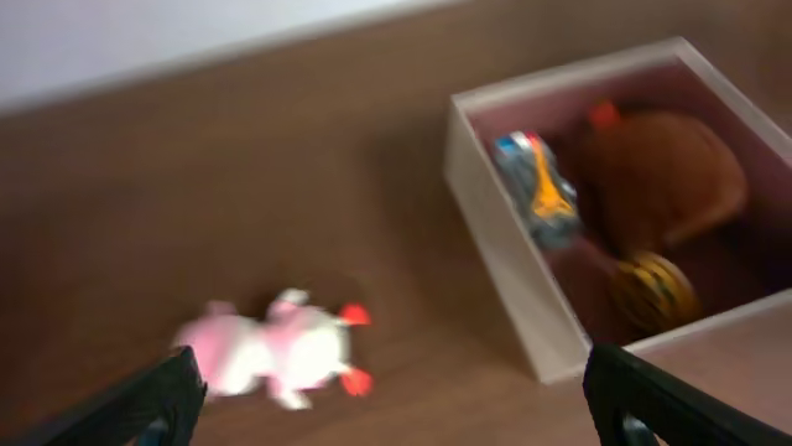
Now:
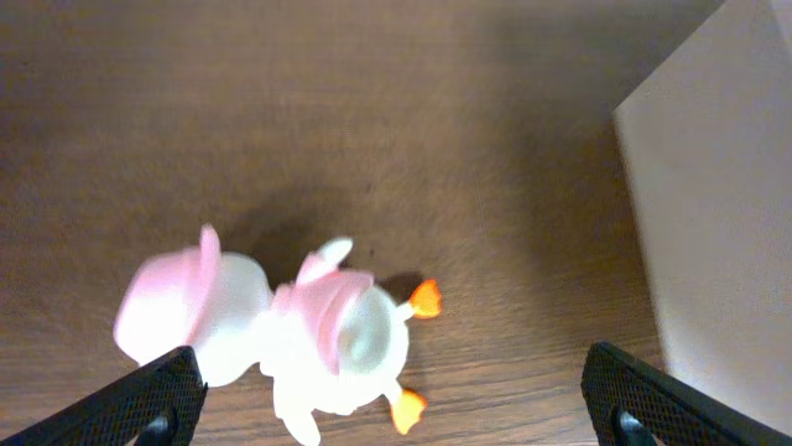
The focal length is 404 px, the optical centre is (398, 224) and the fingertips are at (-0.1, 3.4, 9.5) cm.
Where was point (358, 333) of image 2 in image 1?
[312, 335]
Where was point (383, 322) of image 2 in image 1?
[330, 331]
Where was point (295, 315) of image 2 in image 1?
[274, 336]
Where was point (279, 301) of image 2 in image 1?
[264, 330]
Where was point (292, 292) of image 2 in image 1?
[271, 327]
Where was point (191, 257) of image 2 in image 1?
[205, 318]
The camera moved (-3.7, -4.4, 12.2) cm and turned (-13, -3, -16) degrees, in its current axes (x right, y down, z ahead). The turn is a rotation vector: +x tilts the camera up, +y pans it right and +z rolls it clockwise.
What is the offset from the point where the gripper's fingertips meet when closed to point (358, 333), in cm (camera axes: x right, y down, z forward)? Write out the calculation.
In image 1: (312, 335)
Lens distortion: small
Without the rotation = (312, 335) rotated by (13, 3, 16) degrees = (322, 217)
Parallax in y = 217 - 333 = -116 px
Pixels from centre = 217 - 224 = -7 px
Depth = (focal length × move down - pixels from centre × move ahead) / parallax = (404 × (-4.4) - (-7) × 12.2) / (-116) = (-1777.6 - (-85.4)) / (-116) = -1692.2 / (-116) = 14.6 cm
Right of the camera = (x - centre x) × depth / focal length = (358 - 398) × 14.6 / 404 = -1.4 cm
Down from the camera = (y - centre y) × depth / focal length = (333 - 224) × 14.6 / 404 = 3.9 cm
Offset = (right, down, depth) - fingertips = (-1.4, 3.9, 14.6) - (-0.1, 3.4, 9.5) = (-1.3, 0.5, 5.1) cm
Between the fingers? no
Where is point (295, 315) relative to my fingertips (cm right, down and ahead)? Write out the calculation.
In image 1: (274, 336)
Lens distortion: small
Without the rotation = (274, 336) rotated by (13, 3, 16) degrees = (287, 208)
Parallax in y = 208 - 315 = -107 px
Pixels from centre = 208 - 224 = -16 px
Depth = (focal length × move down - pixels from centre × move ahead) / parallax = (404 × (-4.4) - (-16) × 12.2) / (-107) = (-1777.6 - (-195.2)) / (-107) = -1582.4 / (-107) = 14.8 cm
Right of the camera = (x - centre x) × depth / focal length = (295 - 398) × 14.8 / 404 = -3.8 cm
Down from the camera = (y - centre y) × depth / focal length = (315 - 224) × 14.8 / 404 = 3.3 cm
Offset = (right, down, depth) - fingertips = (-3.8, 3.3, 14.8) - (-0.1, 3.4, 9.5) = (-3.7, -0.1, 5.3) cm
Between the fingers? no
